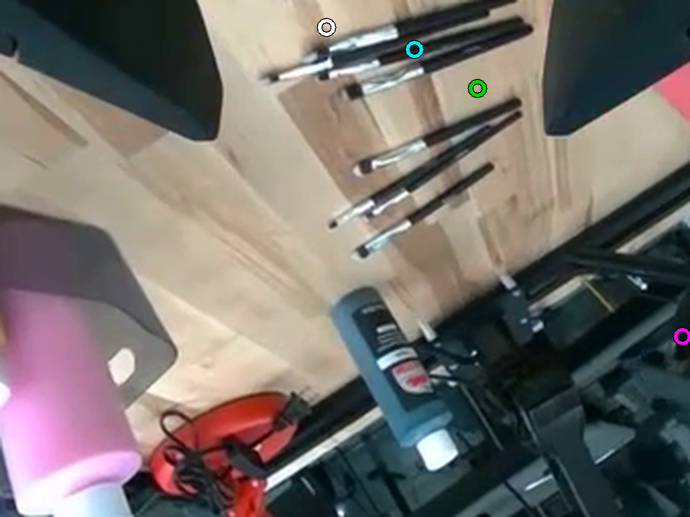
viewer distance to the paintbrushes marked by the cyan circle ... 38.0 centimetres
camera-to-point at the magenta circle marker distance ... 41.5 centimetres
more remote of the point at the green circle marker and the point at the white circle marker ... the point at the green circle marker
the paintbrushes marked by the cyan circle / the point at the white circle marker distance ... 6.2 centimetres
